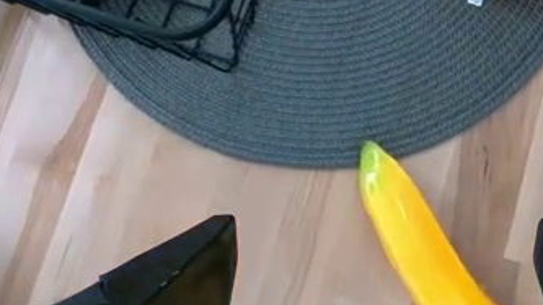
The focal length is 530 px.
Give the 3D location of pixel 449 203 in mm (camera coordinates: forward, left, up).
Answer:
(301, -105, -30)

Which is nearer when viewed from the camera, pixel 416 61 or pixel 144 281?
pixel 144 281

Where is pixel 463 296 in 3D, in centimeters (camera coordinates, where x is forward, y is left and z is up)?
(26.7, -10.1, -7.6)

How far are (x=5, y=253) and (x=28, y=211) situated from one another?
28 millimetres

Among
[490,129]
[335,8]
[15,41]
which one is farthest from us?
[15,41]

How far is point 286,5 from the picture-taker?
33.9 cm

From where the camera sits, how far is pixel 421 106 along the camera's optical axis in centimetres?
31.2

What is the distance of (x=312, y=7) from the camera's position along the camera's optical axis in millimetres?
336

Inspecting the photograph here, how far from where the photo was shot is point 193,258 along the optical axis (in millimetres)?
85

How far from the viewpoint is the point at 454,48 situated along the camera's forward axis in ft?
1.032

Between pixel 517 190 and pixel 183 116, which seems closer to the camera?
pixel 517 190

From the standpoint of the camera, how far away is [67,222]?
1.123 ft

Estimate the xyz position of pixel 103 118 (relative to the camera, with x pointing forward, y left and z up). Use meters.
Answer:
(0.350, 0.103, 0.022)

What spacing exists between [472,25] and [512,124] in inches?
2.65

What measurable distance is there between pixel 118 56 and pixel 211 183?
104 mm

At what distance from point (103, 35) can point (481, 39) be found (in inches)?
9.49

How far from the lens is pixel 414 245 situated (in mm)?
277

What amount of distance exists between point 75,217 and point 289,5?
18.6 centimetres

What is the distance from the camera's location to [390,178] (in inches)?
11.30

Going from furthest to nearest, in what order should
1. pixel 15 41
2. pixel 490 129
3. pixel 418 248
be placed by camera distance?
1. pixel 15 41
2. pixel 490 129
3. pixel 418 248

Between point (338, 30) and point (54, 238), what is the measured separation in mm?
216

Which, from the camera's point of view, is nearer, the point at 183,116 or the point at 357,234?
the point at 357,234

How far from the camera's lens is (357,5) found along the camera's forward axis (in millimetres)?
330
